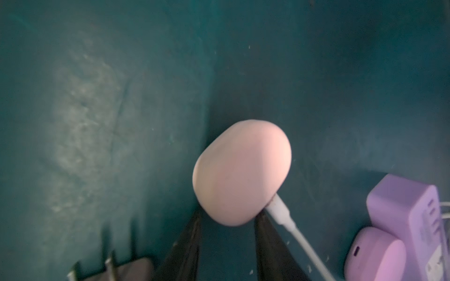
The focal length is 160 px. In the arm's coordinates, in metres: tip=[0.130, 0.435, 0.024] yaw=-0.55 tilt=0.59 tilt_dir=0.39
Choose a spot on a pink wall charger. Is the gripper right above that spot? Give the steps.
Pink wall charger: pixel (375, 261)
Going straight down, the gripper lands at: (226, 221)
Gap right in the picture ≈ 0.134 m
Gap up in the picture ≈ -0.053 m
Picture right, in the arm's axes = (cos(yaw), sin(yaw)) = (cos(-0.55), sin(-0.55)) = (0.853, -0.523)
Picture up, in the arm's axes = (-sin(yaw), cos(yaw)) = (0.523, 0.853)
Move = gap right · picture right + gap up · picture up = 0.134 · (0.853, -0.523) + (-0.053) · (0.523, 0.853) = (0.087, -0.115) m
Target = tip + move = (0.130, 0.435) + (0.087, -0.115) = (0.217, 0.320) m
Distance to move = √(0.087² + (-0.115)²) = 0.144 m
Lined up (within 0.02 m)? 0.144 ≥ 0.02, so no
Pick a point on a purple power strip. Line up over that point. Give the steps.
Purple power strip: pixel (403, 208)
Going straight down, the gripper lands at: (226, 221)
Gap right in the picture ≈ 0.167 m
Gap up in the picture ≈ -0.012 m (measured parallel to the ground, though from here the point appears above the landing spot)
Picture right, in the arm's axes = (cos(yaw), sin(yaw)) = (cos(-0.55), sin(-0.55)) = (0.853, -0.523)
Picture up, in the arm's axes = (-sin(yaw), cos(yaw)) = (0.523, 0.853)
Move = gap right · picture right + gap up · picture up = 0.167 · (0.853, -0.523) + (-0.012) · (0.523, 0.853) = (0.136, -0.098) m
Target = tip + move = (0.130, 0.435) + (0.136, -0.098) = (0.266, 0.337) m
Distance to move = √(0.136² + (-0.098)²) = 0.168 m
Lined up already (within 0.02 m)? 0.168 ≥ 0.02, so no
